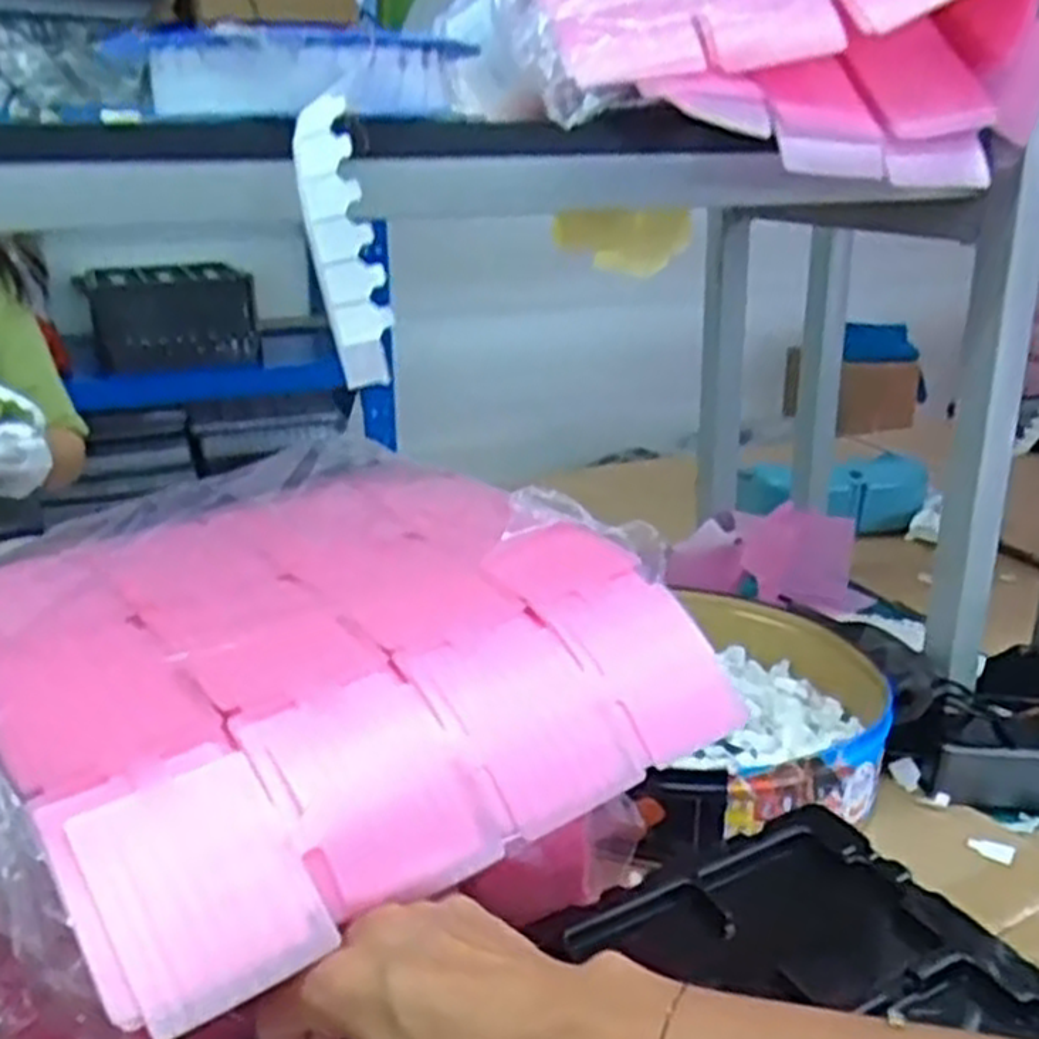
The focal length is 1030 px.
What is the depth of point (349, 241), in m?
0.491
